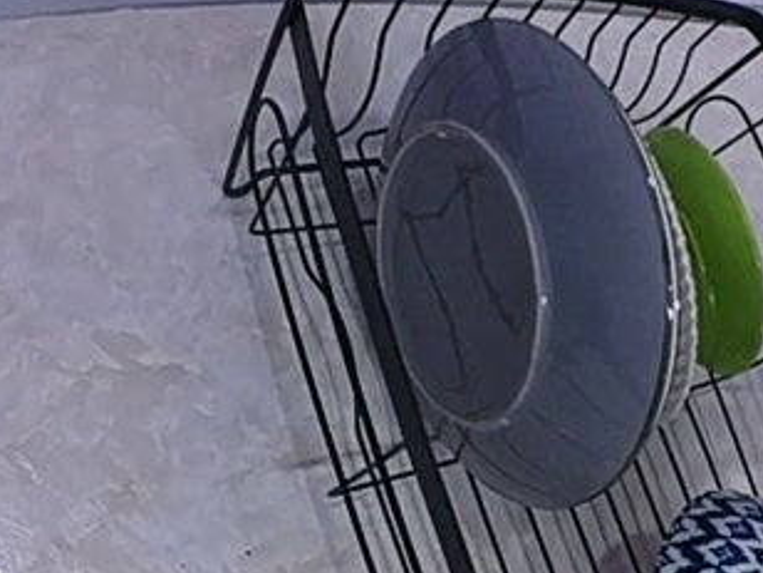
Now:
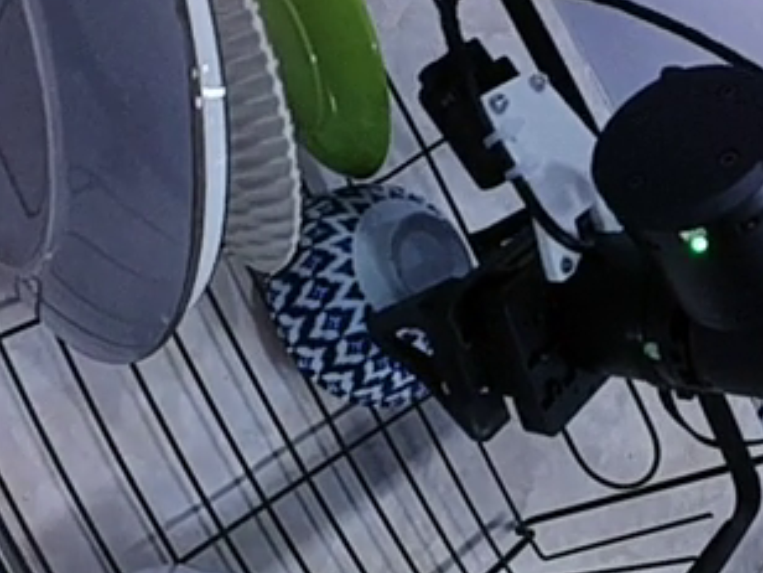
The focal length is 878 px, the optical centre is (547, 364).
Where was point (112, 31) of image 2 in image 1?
[605, 259]
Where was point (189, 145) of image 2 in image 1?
[657, 360]
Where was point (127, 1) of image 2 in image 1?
[621, 239]
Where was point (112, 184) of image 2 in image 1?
[585, 374]
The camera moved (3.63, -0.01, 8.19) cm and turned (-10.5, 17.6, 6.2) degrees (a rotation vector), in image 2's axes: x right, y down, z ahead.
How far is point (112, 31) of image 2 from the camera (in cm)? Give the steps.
Match in image 1: (605, 259)
Lens distortion: too large to triangulate
Depth ~ 19.7 cm
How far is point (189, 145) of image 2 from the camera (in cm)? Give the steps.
Match in image 1: (657, 360)
Lens distortion: too large to triangulate
Depth ~ 20.9 cm
